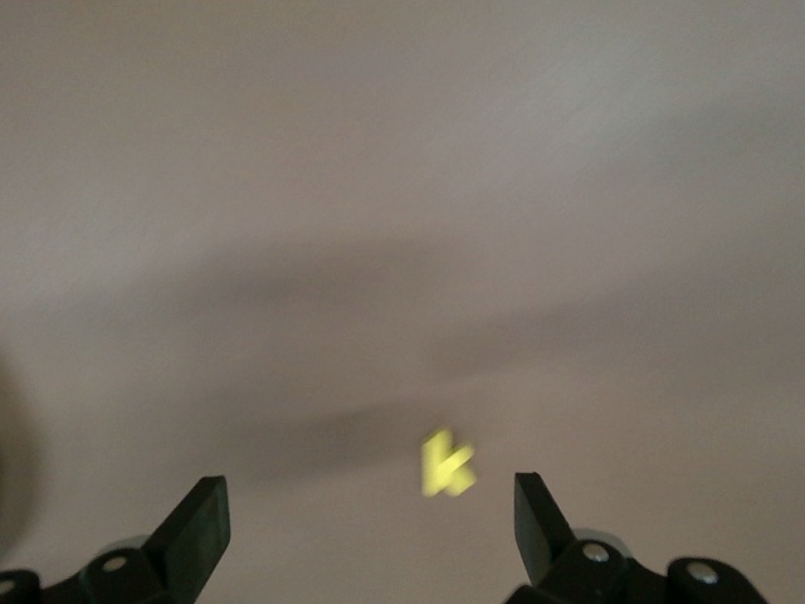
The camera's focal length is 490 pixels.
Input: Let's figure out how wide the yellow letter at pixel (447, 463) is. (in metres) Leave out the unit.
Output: 0.027
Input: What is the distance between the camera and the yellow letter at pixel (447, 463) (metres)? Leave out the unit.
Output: 0.268
